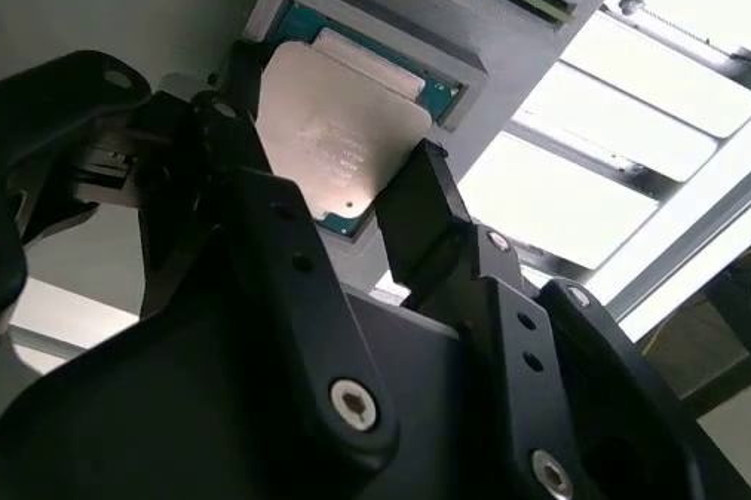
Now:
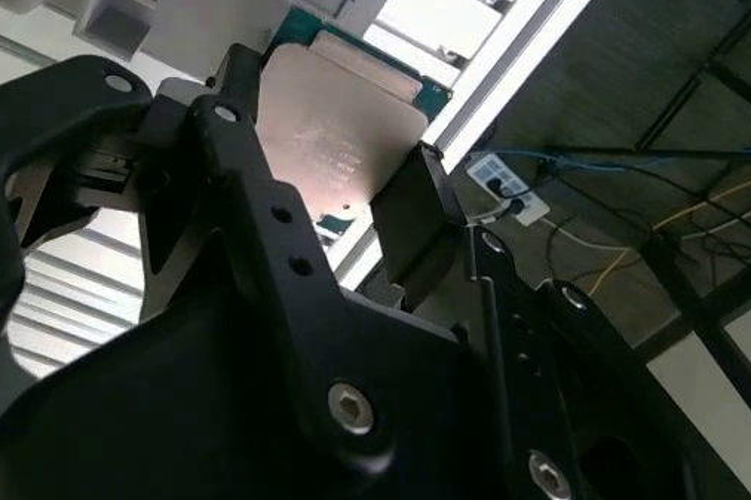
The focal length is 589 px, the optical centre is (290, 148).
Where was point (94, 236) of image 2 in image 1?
hidden
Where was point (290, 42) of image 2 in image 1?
moved
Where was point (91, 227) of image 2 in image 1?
out of view
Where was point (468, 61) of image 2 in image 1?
[589, 270]
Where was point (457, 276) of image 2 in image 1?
on the gripper
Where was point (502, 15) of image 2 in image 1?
[658, 202]
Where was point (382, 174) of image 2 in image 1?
moved
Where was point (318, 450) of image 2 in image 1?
on the gripper
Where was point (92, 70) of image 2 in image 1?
on the gripper
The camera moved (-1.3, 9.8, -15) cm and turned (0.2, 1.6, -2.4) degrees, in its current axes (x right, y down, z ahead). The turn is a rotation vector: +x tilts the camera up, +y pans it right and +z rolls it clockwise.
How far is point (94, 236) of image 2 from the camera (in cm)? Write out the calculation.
Match in image 1: hidden, so can't triangulate
Depth: about 43.4 cm
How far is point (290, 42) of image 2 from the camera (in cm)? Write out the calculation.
Match in image 1: it moved, so can't triangulate
Depth: about 13.3 cm
